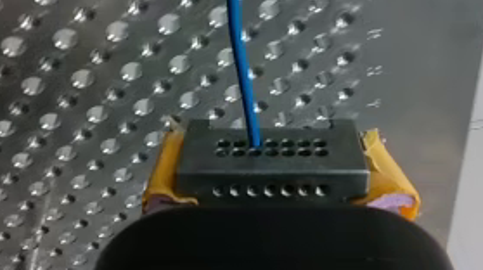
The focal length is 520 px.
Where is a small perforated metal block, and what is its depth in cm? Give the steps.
Location: (307, 167)
Endpoints: (178, 163), (364, 161)
Span in the image = √((364 - 178)² + (163 - 161)²) = 186 px
True span ≈ 4.0 cm
Depth = focal length · true span / span in the image = 520 · 4.0 / 186 = 11.2 cm
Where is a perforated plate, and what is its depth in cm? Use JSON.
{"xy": [61, 44], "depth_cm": 20.5}
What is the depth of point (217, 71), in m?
0.221
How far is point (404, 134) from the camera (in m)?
0.258
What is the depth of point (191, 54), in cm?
21.4
